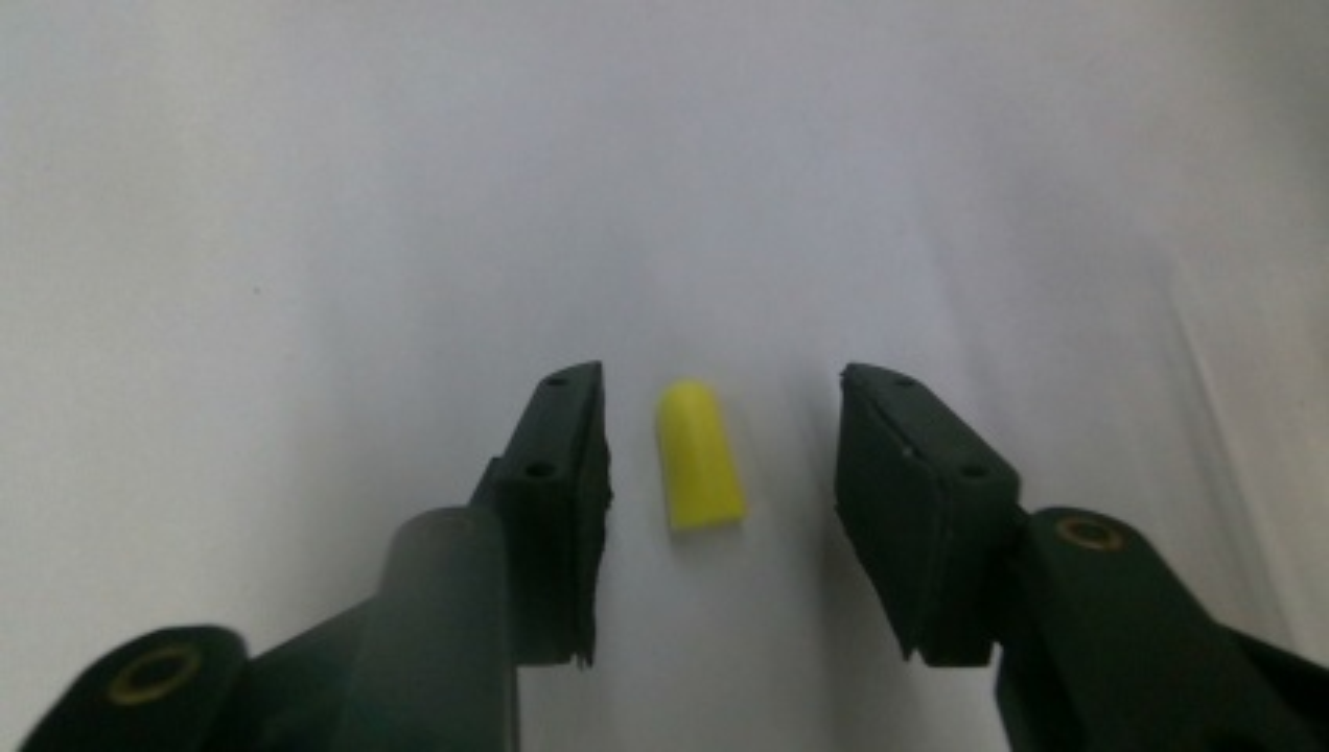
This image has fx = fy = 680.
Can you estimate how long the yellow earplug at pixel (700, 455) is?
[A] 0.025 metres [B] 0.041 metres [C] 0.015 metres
A

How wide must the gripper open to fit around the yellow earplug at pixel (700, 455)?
0.013 metres

